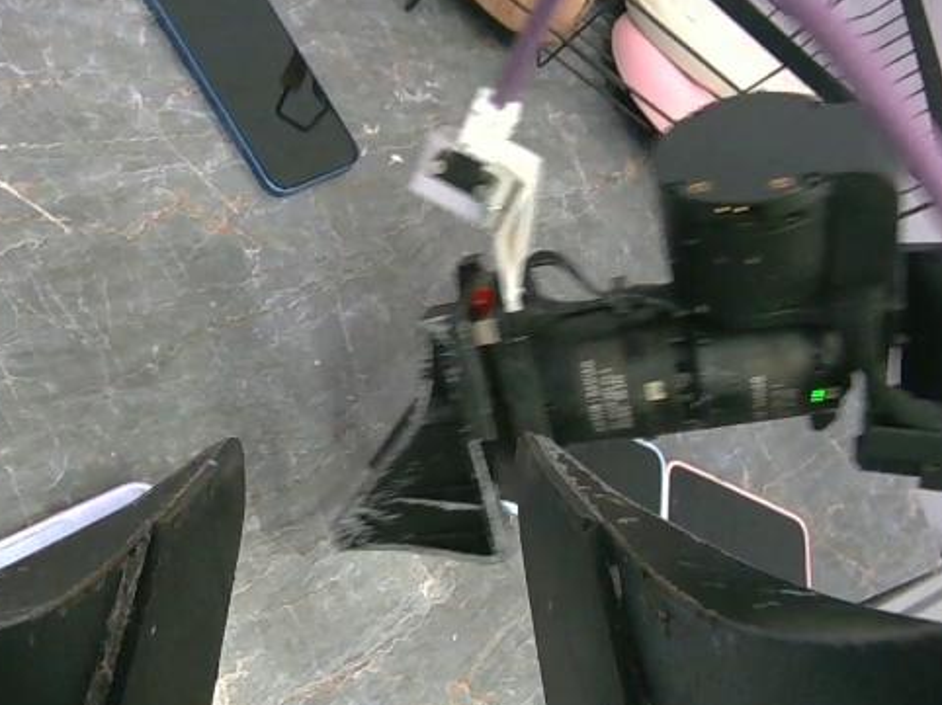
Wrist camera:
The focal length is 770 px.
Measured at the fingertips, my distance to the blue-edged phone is 35cm.
